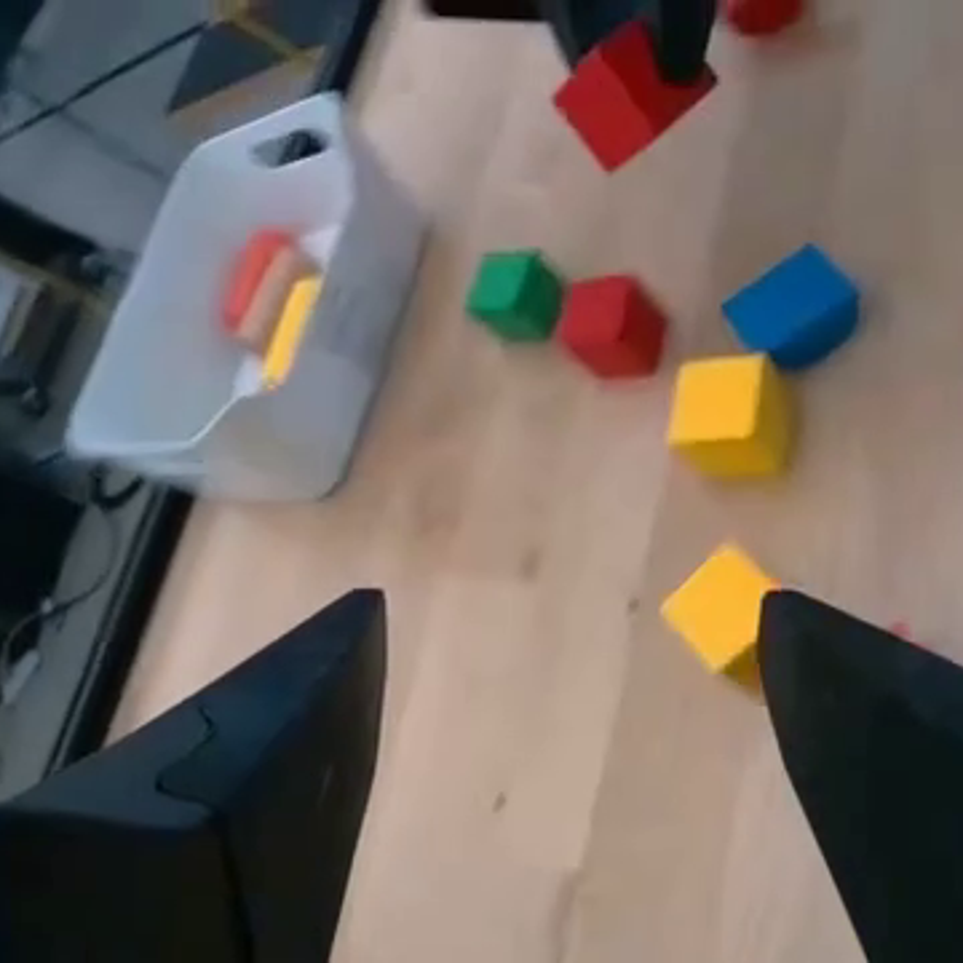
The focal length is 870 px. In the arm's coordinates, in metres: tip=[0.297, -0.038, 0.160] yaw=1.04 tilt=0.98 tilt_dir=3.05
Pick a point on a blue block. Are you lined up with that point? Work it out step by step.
Blue block: pixel (793, 311)
Going straight down, the gripper lands at: (870, 816)
Gap right in the image ≈ 0.011 m (measured parallel to the ground, though from here the point appears left of the landing spot)
Gap up in the image ≈ 0.159 m
Image right, in the arm's axes = (cos(yaw), sin(yaw)) = (cos(1.04), sin(1.04)) = (0.506, 0.862)
Image up, in the arm's axes = (-sin(yaw), cos(yaw)) = (-0.862, 0.506)
Move = gap right × image right + gap up × image up = 0.011 × (0.506, 0.862) + 0.159 × (-0.862, 0.506) = (-0.131, 0.090) m
Goal = tip + move = (0.297, -0.038) + (-0.131, 0.090) = (0.166, 0.052) m
Distance to move = √((-0.131)² + 0.090²) = 0.159 m
Lined up (within 0.02 m)? 0.159 ≥ 0.02, so no
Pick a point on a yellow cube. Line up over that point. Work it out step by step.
Yellow cube: pixel (728, 432)
Going straight down, the gripper lands at: (870, 816)
Gap right in the image ≈ -0.015 m
Gap up in the image ≈ 0.116 m
Image right, in the arm's axes = (cos(yaw), sin(yaw)) = (cos(1.04), sin(1.04)) = (0.506, 0.862)
Image up, in the arm's axes = (-sin(yaw), cos(yaw)) = (-0.862, 0.506)
Move = gap right × image right + gap up × image up = -0.015 × (0.506, 0.862) + 0.116 × (-0.862, 0.506) = (-0.108, 0.046) m
Goal = tip + move = (0.297, -0.038) + (-0.108, 0.046) = (0.189, 0.008) m
Distance to move = √((-0.108)² + 0.046²) = 0.117 m
Lined up before the move (within 0.02 m)? 0.117 ≥ 0.02, so no
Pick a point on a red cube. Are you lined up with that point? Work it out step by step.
Red cube: pixel (621, 105)
Going straight down, the gripper lands at: (870, 816)
Gap right in the image ≈ 0.013 m (measured parallel to the ground, though from here the point appears left of the landing spot)
Gap up in the image ≈ 0.096 m
Image right, in the arm's axes = (cos(yaw), sin(yaw)) = (cos(1.04), sin(1.04)) = (0.506, 0.862)
Image up, in the arm's axes = (-sin(yaw), cos(yaw)) = (-0.862, 0.506)
Move = gap right × image right + gap up × image up = 0.013 × (0.506, 0.862) + 0.096 × (-0.862, 0.506) = (-0.076, 0.060) m
Goal = tip + move = (0.297, -0.038) + (-0.076, 0.060) = (0.221, 0.022) m
Distance to move = √((-0.076)² + 0.060²) = 0.097 m
Lined up (within 0.02 m)? 0.097 ≥ 0.02, so no
